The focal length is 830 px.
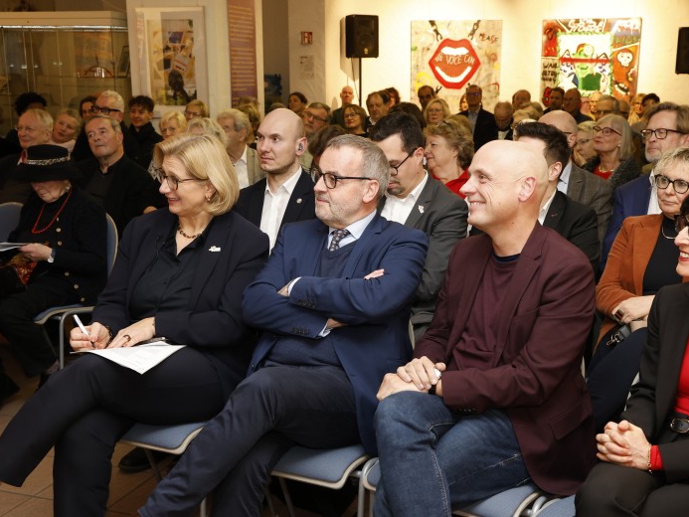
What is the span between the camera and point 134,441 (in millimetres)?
2962

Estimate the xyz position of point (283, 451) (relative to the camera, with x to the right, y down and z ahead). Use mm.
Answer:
(-202, 647, 2808)

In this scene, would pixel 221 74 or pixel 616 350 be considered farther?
pixel 221 74

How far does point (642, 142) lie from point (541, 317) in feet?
19.3

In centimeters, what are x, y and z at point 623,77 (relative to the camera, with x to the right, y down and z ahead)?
(450, -292, 1326)

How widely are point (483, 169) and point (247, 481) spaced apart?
1275 mm

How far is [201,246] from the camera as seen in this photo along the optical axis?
3.40 metres

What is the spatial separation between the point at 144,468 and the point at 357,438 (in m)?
1.50

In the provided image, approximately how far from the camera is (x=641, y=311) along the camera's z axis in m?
3.16

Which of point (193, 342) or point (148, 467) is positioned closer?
point (193, 342)

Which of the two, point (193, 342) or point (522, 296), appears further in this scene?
point (193, 342)

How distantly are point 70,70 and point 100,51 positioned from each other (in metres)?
0.55

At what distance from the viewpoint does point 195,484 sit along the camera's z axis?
264cm

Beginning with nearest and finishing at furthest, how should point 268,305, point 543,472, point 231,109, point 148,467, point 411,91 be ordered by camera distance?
1. point 543,472
2. point 268,305
3. point 148,467
4. point 231,109
5. point 411,91

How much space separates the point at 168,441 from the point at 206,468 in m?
0.32

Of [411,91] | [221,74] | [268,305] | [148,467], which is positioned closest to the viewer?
[268,305]

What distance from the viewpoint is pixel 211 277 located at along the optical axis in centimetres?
331

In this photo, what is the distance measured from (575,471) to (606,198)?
2.47 m

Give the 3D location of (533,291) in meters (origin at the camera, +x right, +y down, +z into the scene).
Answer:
(0.59, 0.10, 2.58)

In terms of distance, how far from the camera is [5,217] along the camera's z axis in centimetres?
494

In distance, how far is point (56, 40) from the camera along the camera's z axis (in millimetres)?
10110

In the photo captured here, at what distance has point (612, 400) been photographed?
2.80m

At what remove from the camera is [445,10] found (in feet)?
45.7
